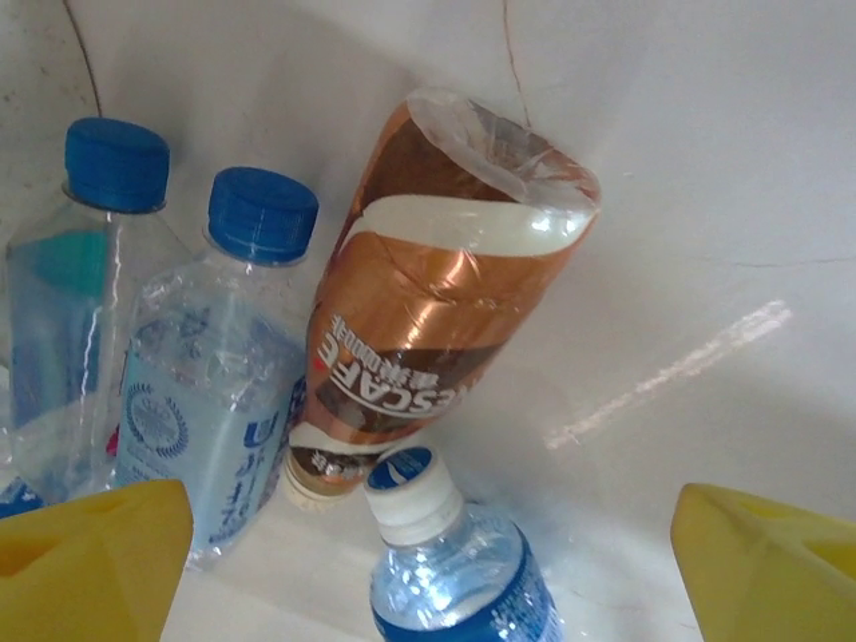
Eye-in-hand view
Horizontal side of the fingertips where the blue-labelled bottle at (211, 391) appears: left
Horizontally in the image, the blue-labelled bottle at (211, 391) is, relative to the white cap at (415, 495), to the left.
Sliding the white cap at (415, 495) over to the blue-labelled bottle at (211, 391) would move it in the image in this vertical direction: up.
